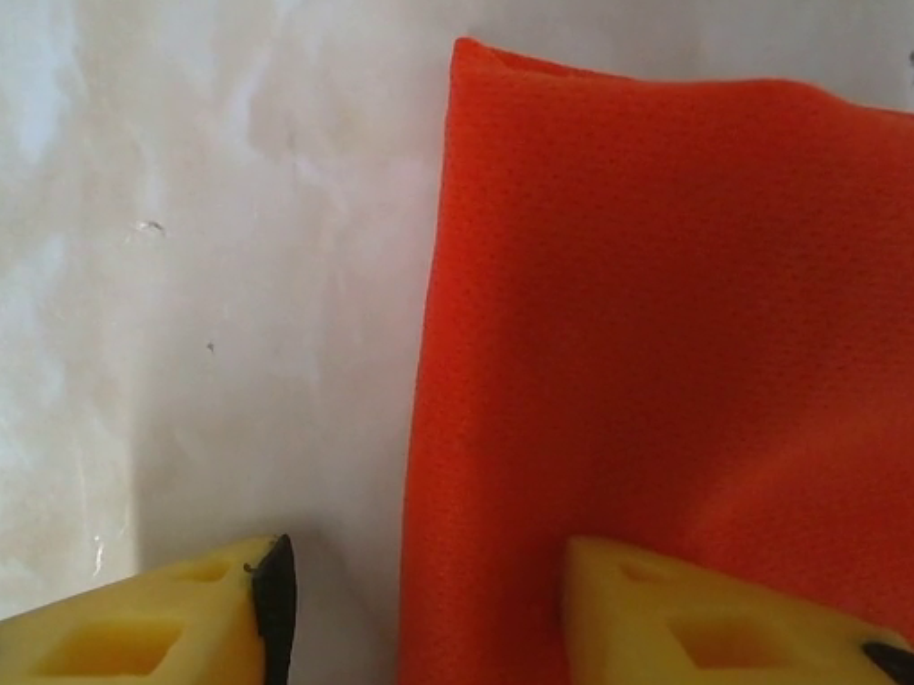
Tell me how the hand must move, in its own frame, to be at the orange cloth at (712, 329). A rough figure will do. Move 0.04 m right, 0.03 m up and 0.01 m forward.
